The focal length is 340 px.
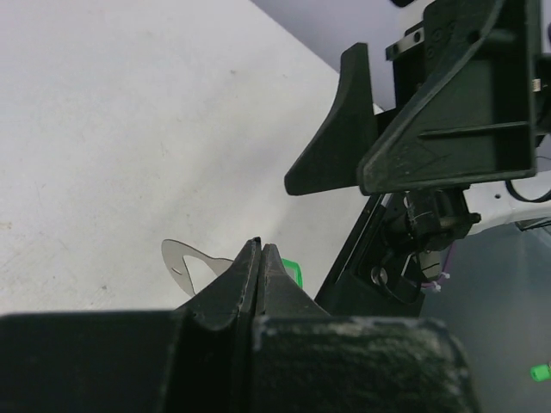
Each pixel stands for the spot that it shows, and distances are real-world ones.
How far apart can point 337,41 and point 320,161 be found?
55.9cm

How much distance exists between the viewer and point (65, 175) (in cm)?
41.2

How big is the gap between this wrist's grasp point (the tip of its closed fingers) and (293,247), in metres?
0.35

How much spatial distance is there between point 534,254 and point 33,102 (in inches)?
36.37

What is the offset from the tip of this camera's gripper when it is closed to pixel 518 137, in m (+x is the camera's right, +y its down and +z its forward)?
(0.117, -0.050, 0.003)

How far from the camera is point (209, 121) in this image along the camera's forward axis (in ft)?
1.71

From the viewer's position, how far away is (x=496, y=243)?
66.5cm

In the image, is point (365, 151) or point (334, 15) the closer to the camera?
point (365, 151)

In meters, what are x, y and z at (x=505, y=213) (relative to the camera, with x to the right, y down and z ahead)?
(0.284, 0.004, 0.410)

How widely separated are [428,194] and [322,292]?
0.20m

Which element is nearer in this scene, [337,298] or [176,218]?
[176,218]

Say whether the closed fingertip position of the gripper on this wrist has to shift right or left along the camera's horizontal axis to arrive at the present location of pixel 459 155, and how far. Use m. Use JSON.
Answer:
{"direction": "right", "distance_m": 0.091}

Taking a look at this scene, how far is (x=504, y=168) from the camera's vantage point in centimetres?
15.7

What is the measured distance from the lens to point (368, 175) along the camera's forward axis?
0.467ft

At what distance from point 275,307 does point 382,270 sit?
47.8 cm

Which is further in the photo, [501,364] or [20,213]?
[501,364]

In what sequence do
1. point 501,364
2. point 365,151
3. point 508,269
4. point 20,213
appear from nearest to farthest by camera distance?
point 365,151, point 20,213, point 501,364, point 508,269

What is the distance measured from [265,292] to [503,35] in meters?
0.15

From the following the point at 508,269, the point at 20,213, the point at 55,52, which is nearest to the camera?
the point at 20,213

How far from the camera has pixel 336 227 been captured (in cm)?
53.4

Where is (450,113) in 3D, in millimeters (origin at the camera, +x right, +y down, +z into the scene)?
(80, -44, 152)

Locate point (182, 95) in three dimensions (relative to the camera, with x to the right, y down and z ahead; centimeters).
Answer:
(-14.1, -17.9, 52.3)

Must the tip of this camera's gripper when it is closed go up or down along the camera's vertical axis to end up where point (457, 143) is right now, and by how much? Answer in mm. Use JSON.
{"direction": "up", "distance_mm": 48}

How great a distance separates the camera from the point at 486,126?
0.15 meters

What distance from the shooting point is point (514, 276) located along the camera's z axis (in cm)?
64.9

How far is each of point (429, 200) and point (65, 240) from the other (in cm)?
45.2

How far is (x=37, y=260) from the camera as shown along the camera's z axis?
0.37m
